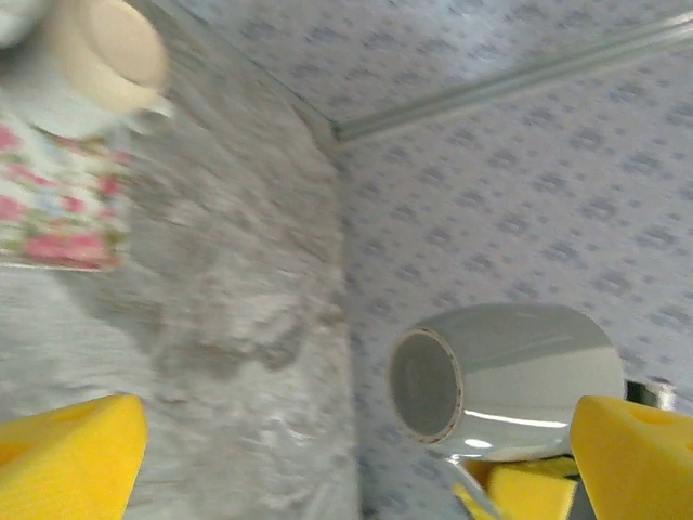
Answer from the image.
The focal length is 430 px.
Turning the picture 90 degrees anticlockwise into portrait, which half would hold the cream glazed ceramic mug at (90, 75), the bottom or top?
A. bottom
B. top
A. bottom
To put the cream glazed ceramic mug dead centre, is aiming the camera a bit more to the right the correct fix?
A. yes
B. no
B. no
